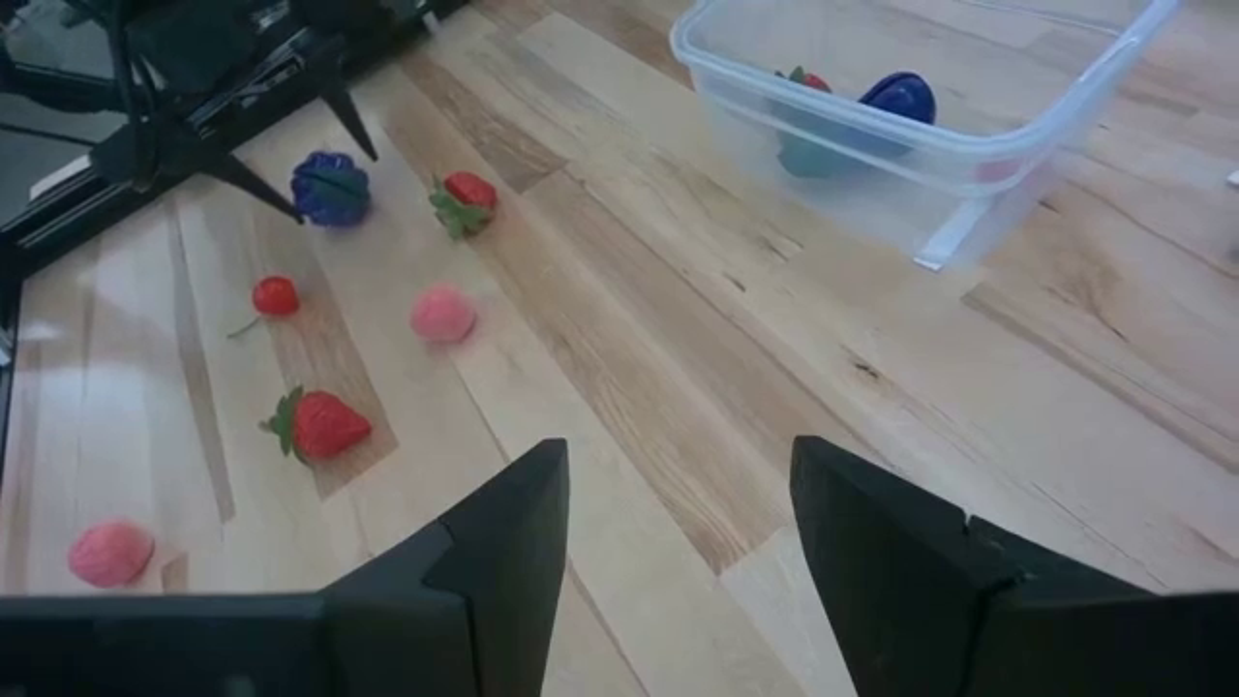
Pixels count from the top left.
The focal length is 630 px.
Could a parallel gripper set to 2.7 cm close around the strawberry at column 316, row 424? no
